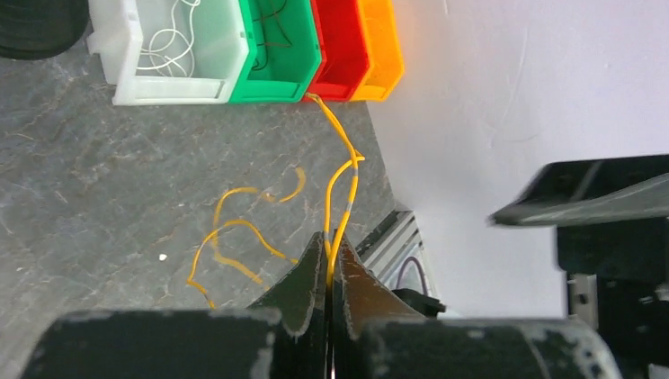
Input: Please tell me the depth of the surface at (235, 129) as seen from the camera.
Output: The camera is 46.6 cm from the surface at (235, 129).
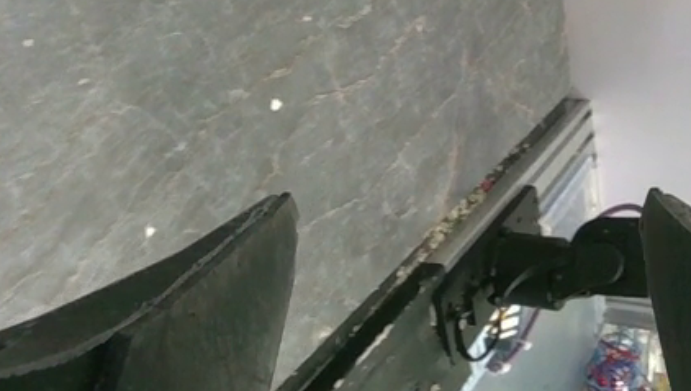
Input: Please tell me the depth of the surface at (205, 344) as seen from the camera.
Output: The camera is 10.5 cm from the surface at (205, 344).
